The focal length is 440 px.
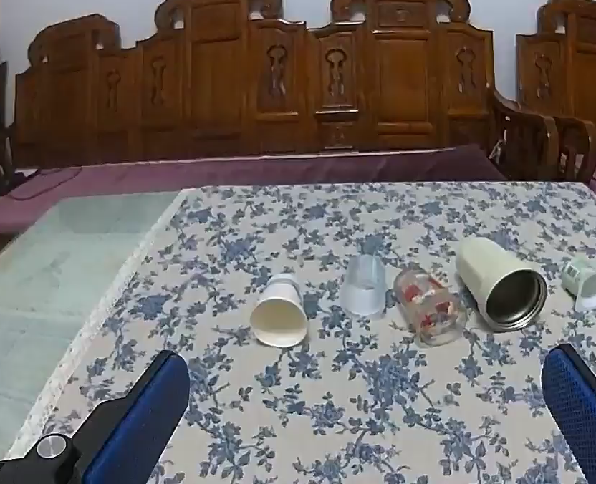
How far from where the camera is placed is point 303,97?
157.4 centimetres

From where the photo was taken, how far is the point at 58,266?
2.511 feet

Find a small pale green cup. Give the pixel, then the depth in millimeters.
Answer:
(588, 283), 510 millimeters

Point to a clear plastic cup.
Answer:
[366,287]

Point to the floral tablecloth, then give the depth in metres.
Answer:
(368, 443), 0.397 metres

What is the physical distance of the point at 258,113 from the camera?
1.608 m

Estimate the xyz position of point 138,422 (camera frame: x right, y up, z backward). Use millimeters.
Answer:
(-38, -41, -91)

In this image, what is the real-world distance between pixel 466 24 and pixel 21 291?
63.53 inches

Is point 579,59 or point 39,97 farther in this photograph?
point 39,97

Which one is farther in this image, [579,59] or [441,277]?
[579,59]

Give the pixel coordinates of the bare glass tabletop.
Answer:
(31, 286)

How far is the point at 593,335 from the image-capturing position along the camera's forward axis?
47.6 cm

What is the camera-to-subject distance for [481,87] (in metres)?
1.469

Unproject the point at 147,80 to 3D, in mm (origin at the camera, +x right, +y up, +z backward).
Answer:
(-627, 639, -1632)

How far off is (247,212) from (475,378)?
57.8 centimetres

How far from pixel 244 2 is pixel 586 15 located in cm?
135.5

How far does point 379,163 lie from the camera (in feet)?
4.699

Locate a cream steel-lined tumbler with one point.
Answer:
(501,283)

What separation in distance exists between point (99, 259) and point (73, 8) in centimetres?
147.9

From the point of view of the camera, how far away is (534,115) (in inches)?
41.34

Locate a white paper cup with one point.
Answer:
(280, 312)

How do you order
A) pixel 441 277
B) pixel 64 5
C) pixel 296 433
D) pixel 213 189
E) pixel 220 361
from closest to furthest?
pixel 296 433 < pixel 220 361 < pixel 441 277 < pixel 213 189 < pixel 64 5

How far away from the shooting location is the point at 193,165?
1.557 m
